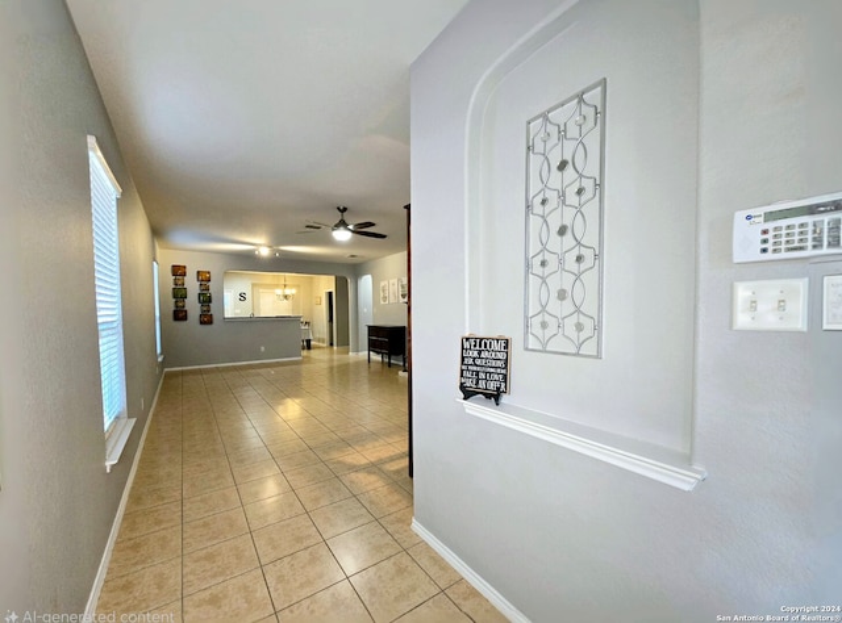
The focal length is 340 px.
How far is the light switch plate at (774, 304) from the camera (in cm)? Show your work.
Edge pixels: (732, 304), (807, 304)
Actual size ≈ 16.3 cm
Apparent size = 807 − 732 = 75 px
Distance from the camera = focal length × actual size ÷ apparent size = 340 × 16.3 ÷ 75 = 73.9 cm
